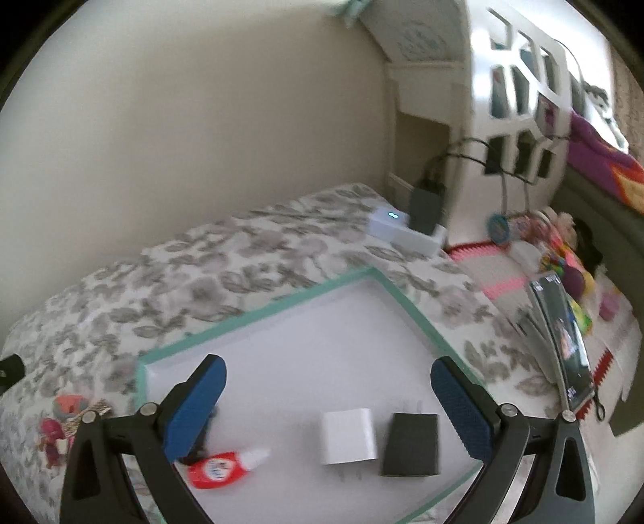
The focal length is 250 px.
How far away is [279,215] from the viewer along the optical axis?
0.439 m

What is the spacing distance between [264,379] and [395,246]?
0.255 meters

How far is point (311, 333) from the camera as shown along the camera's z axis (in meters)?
0.255

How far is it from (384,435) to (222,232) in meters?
0.403

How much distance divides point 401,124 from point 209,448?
0.627 meters

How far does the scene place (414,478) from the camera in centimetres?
14.6

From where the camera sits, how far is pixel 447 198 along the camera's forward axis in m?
0.323

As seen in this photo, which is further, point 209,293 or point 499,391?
point 209,293

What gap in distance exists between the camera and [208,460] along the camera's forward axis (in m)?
0.146

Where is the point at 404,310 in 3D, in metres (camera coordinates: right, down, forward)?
(0.082, 0.027, 0.252)

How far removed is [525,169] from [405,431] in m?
0.494

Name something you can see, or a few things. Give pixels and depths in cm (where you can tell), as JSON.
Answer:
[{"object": "phone", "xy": [564, 334]}, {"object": "black adapter", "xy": [426, 205], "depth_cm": 29.2}, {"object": "black charger block", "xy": [410, 443], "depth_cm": 14.6}, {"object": "white charger block", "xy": [347, 435], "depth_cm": 15.6}, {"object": "small red glue bottle", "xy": [219, 467], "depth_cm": 14.2}]

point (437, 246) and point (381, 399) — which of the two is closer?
point (381, 399)

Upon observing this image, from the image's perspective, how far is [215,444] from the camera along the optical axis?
173mm

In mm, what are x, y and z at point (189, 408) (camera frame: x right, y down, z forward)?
(-49, 44, 70)

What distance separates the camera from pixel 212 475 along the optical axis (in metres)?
0.137

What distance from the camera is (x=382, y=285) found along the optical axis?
0.913 ft

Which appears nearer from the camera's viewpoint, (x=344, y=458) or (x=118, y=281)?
(x=344, y=458)
